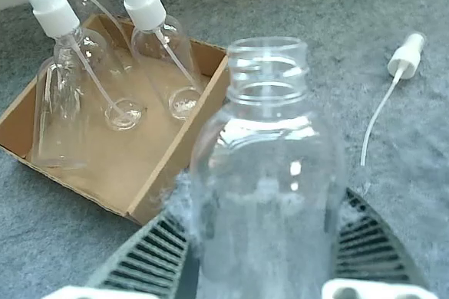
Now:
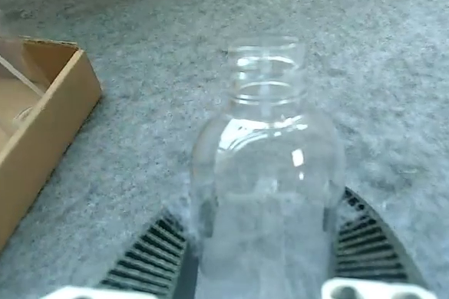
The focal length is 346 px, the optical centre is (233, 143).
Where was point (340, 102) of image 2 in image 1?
[434, 125]
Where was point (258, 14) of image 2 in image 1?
[371, 22]
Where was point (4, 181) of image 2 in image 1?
[175, 156]
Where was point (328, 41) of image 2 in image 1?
[434, 62]
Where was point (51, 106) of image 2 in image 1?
[206, 102]
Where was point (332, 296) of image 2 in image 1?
on the gripper
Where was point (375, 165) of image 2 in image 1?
out of view
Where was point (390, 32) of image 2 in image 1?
out of view
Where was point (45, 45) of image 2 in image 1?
[199, 47]
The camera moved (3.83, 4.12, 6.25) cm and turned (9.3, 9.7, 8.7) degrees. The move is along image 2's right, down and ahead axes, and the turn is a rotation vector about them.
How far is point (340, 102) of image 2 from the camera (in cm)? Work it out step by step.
In image 1: (434, 125)
Lens distortion: small
Corrected for the turn = (434, 125) rotated by (-9.3, -9.7, -8.7) degrees = (361, 157)
Parallax in y = 157 − 102 = 55 px
Pixels from centre = 157 − 143 = 14 px
Depth = (focal length × move down − pixels from centre × move ahead) / parallax = (346 × 4.12 − 14 × 6.25) / 55 = (1425.52 − 87.5) / 55 = 1338.02 / 55 = 24.3 cm
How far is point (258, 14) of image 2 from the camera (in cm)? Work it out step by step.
In image 1: (371, 22)
Lens distortion: small
Corrected for the turn = (371, 22) rotated by (-9.3, -9.7, -8.7) degrees = (289, 73)
Parallax in y = 73 − 14 = 59 px
Pixels from centre = 73 − 143 = -70 px
Depth = (focal length × move down − pixels from centre × move ahead) / parallax = (346 × 4.12 − (-70) × 6.25) / 59 = (1425.52 − (-437.5)) / 59 = 1863.02 / 59 = 31.6 cm
